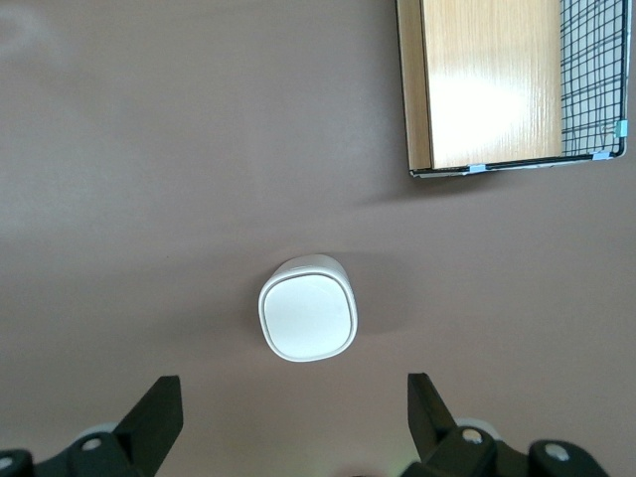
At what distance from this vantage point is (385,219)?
0.638m

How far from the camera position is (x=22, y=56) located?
2.022 ft

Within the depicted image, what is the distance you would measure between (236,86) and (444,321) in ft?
1.724

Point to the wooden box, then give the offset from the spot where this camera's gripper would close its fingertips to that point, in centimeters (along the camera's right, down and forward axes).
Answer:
(494, 84), offset (21.6, -23.9, 30.1)

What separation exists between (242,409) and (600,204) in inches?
28.10

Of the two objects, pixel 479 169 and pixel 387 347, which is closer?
pixel 479 169

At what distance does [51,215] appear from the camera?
0.656 m

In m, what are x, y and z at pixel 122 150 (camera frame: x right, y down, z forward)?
(-0.333, -0.148, 0.635)

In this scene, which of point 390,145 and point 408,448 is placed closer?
point 390,145

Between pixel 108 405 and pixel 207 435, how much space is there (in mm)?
192

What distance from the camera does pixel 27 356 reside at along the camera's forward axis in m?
0.698

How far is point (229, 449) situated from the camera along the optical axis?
715 mm

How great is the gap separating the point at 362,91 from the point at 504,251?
1.162ft

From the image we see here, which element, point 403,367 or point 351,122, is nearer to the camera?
point 351,122

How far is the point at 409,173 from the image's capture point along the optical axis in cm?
62.4

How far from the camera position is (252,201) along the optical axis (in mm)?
641

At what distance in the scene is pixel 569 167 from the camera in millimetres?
617

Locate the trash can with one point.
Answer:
(308, 308)

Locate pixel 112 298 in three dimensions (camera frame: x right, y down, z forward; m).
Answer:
(-0.372, 0.105, 0.676)
